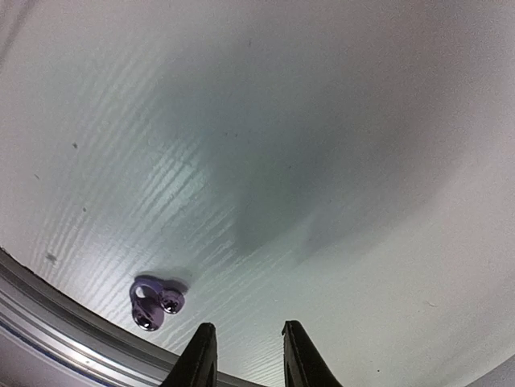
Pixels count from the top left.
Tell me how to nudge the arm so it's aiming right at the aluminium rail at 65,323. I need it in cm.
left: 12.9 / down: 5.8
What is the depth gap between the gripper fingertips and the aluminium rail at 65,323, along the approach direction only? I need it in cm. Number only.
3.4
